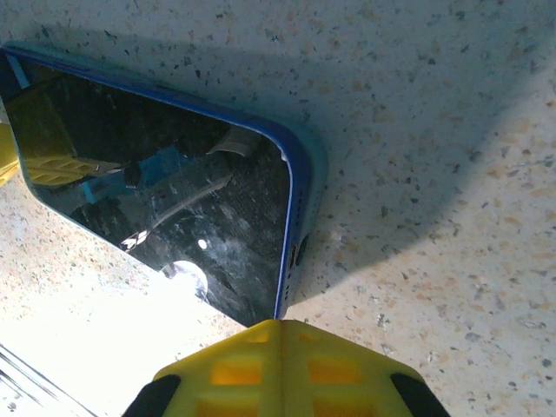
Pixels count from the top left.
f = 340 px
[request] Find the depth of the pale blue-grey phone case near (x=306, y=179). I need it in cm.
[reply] 9.5
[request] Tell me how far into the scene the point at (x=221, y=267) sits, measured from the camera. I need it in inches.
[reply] 4.8
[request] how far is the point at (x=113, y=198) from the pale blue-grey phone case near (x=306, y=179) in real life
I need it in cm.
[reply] 8.9
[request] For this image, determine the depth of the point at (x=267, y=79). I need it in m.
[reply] 0.102
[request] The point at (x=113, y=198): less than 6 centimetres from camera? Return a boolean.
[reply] false
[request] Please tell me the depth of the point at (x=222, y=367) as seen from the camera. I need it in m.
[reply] 0.072
